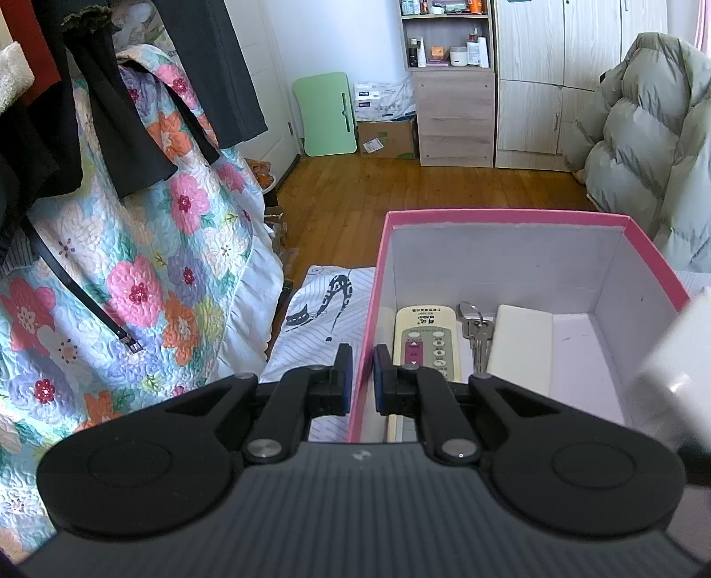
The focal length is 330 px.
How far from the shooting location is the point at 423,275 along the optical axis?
263 mm

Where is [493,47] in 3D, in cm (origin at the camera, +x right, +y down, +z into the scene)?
(71.5, -120.7, 134.7)

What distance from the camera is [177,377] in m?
0.71

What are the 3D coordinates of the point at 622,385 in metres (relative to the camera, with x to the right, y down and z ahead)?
(0.215, 0.091, 0.194)

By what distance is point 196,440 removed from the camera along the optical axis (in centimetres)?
5.8

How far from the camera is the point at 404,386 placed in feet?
0.31

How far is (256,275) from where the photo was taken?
39.84 inches

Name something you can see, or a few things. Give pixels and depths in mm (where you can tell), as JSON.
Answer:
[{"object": "pink box", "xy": [507, 216], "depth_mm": 216}, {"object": "charger", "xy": [676, 356]}, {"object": "flat white block", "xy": [520, 345], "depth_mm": 236}, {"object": "cream remote control", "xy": [425, 338], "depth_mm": 256}, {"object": "pale patterned cloth", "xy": [320, 320], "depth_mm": 309}]

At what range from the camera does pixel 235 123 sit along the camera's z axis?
70.0 centimetres

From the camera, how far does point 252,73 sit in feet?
5.23

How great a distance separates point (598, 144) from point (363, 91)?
1.42 metres

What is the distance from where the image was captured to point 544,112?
1488 millimetres

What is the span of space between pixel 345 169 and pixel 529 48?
4.503ft

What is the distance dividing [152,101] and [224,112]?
0.21 metres

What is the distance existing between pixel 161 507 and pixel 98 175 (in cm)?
69.4

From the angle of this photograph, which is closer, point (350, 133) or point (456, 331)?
point (456, 331)

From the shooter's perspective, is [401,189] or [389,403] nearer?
[389,403]

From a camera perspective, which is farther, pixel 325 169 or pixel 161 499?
pixel 325 169
